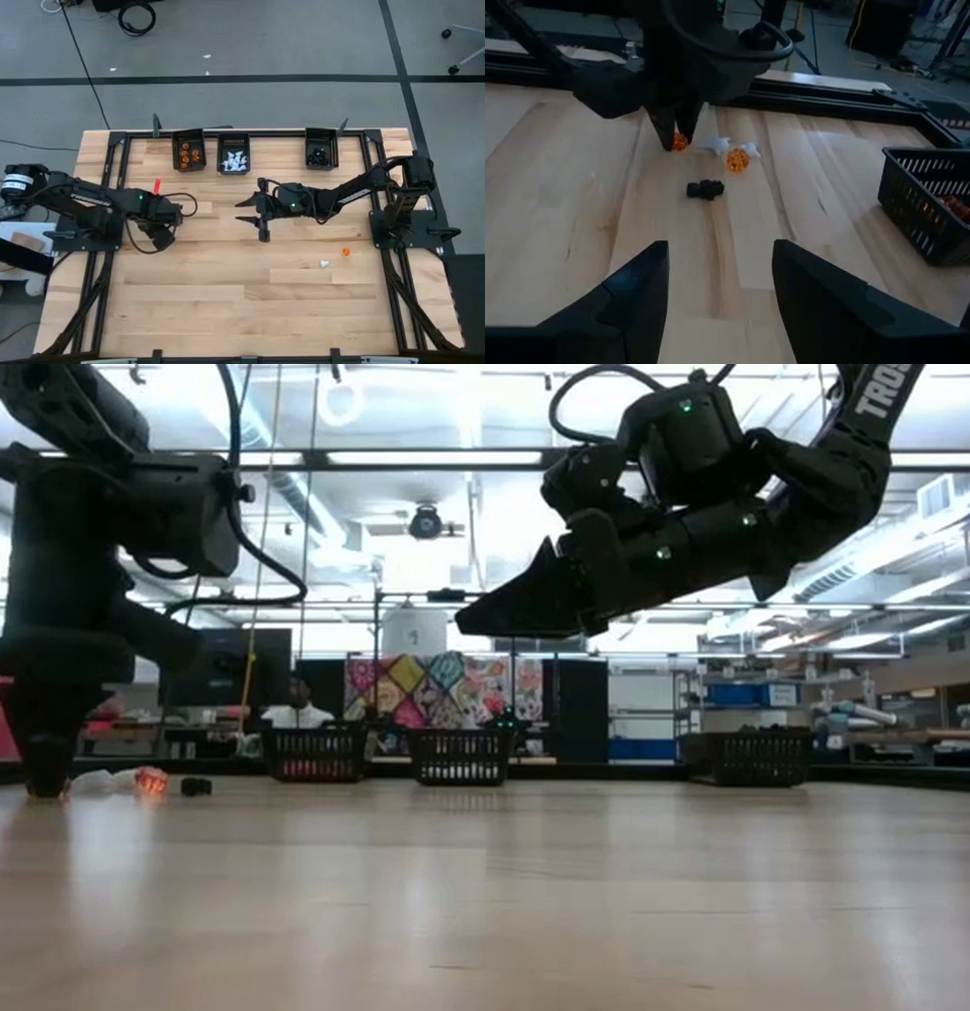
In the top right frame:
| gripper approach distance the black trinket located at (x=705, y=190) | 204 millimeters |
